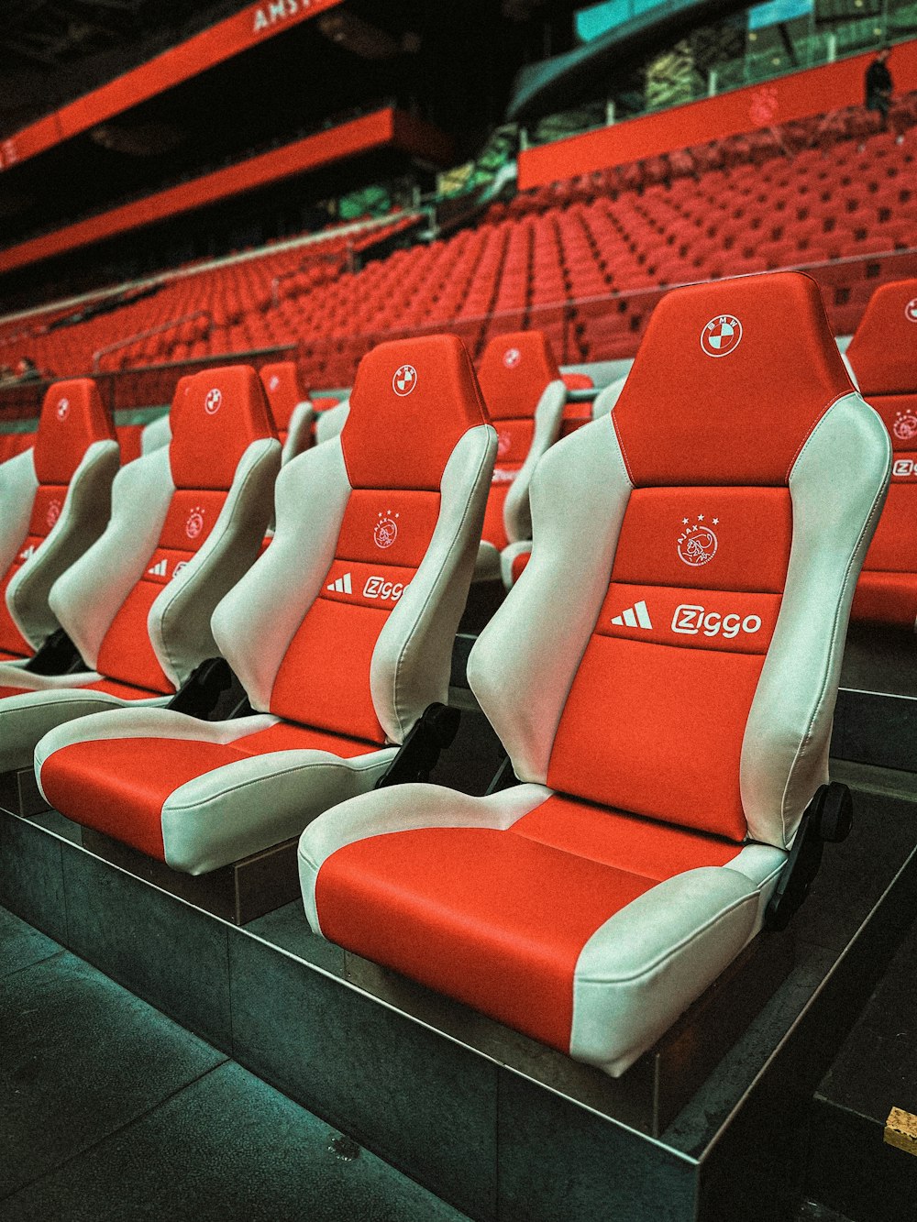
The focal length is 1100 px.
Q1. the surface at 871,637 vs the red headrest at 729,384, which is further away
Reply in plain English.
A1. Comparing the red headrest at 729,384 and the surface at 871,637, the more distant object is the surface at 871,637.

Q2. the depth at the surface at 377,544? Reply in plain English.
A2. Along the camera's viewing axis, the surface at 377,544 is 1.83 meters out.

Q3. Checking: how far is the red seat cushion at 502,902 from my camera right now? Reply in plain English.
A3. The image puts the red seat cushion at 502,902 at a depth of 1.11 meters.

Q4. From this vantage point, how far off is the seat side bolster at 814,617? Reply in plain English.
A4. From the viewpoint of this photo, the seat side bolster at 814,617 is 1.25 meters away.

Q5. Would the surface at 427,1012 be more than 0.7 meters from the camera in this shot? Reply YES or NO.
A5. YES

